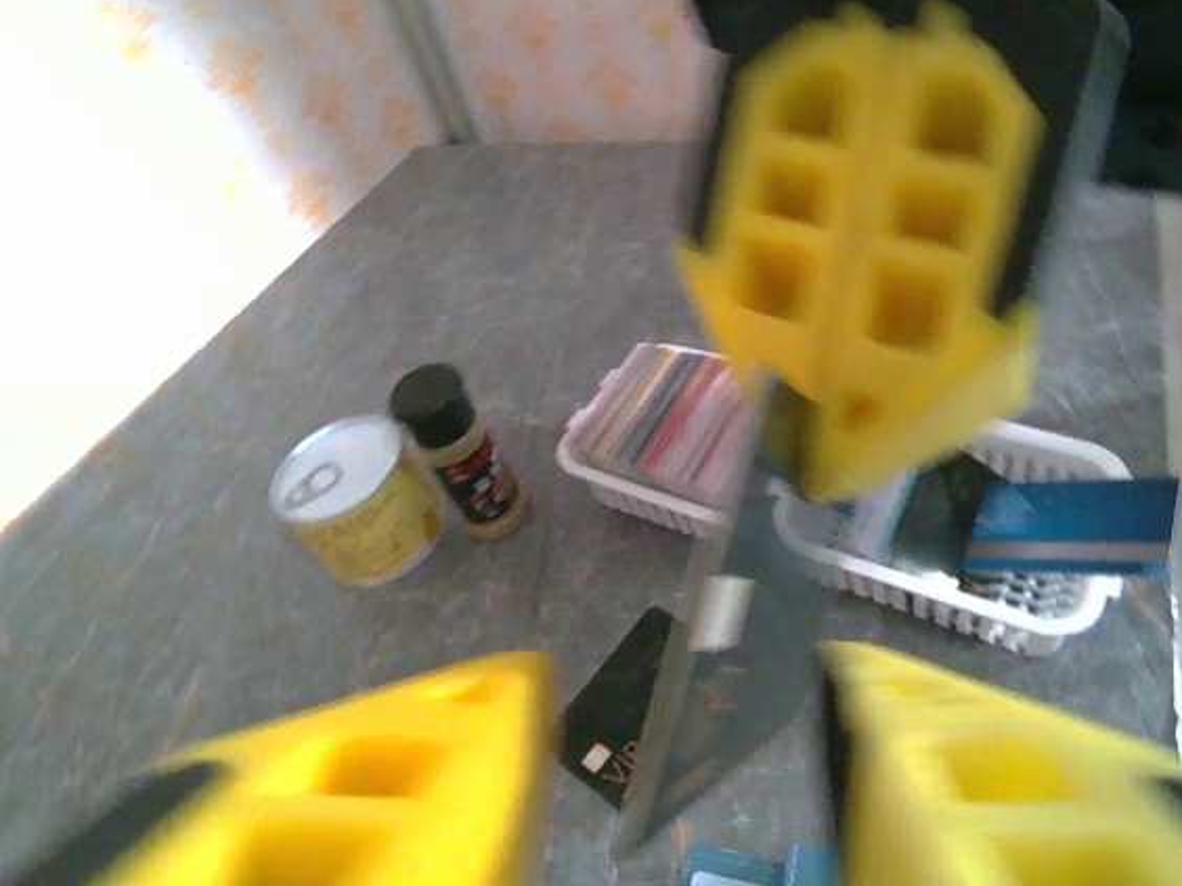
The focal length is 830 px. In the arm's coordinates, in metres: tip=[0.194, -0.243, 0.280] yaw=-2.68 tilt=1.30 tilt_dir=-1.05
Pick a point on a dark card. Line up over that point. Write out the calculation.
Dark card: pixel (600, 717)
Spot straight below the gripper: (670, 690)
Gap right in the picture: about -0.089 m
Gap up in the picture: about 0.134 m (as if seen from straight overhead; perspective puts the point's pixel below the landing spot)
Picture right, in the arm's axes = (cos(yaw), sin(yaw)) = (cos(-2.68), sin(-2.68)) = (-0.895, -0.445)
Picture up, in the arm's axes = (-sin(yaw), cos(yaw)) = (0.445, -0.895)
Move = gap right * picture right + gap up * picture up = -0.089 * (-0.895, -0.445) + 0.134 * (0.445, -0.895) = (0.139, -0.080) m
Goal = tip + move = (0.194, -0.243) + (0.139, -0.080) = (0.333, -0.323) m
Length of the move = sqrt(0.139^2 + (-0.080)^2) = 0.160 m
Lined up already (within 0.02 m)? 0.160 >= 0.02, so no
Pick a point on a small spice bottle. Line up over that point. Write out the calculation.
Small spice bottle: pixel (462, 443)
Spot straight below the gripper: (670, 690)
Gap right in the picture: about -0.148 m
Gap up in the picture: about 0.247 m
Picture right, in the arm's axes = (cos(yaw), sin(yaw)) = (cos(-2.68), sin(-2.68)) = (-0.895, -0.445)
Picture up, in the arm's axes = (-sin(yaw), cos(yaw)) = (0.445, -0.895)
Move = gap right * picture right + gap up * picture up = -0.148 * (-0.895, -0.445) + 0.247 * (0.445, -0.895) = (0.242, -0.155) m
Goal = tip + move = (0.194, -0.243) + (0.242, -0.155) = (0.436, -0.398) m
Length of the move = sqrt(0.242^2 + (-0.155)^2) = 0.287 m
Lined up already (within 0.02 m)? 0.287 >= 0.02, so no
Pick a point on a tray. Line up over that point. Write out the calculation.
Tray: pixel (1051, 614)
Spot straight below the gripper: (670, 690)
Gap right in the picture: about 0.111 m
Gap up in the picture: about 0.145 m
Picture right, in the arm's axes = (cos(yaw), sin(yaw)) = (cos(-2.68), sin(-2.68)) = (-0.895, -0.445)
Picture up, in the arm's axes = (-sin(yaw), cos(yaw)) = (0.445, -0.895)
Move = gap right * picture right + gap up * picture up = 0.111 * (-0.895, -0.445) + 0.145 * (0.445, -0.895) = (-0.035, -0.179) m
Goal = tip + move = (0.194, -0.243) + (-0.035, -0.179) = (0.159, -0.422) m
Length of the move = sqrt((-0.035)^2 + (-0.179)^2) = 0.182 m
Lined up already (within 0.02 m)? 0.182 >= 0.02, so no
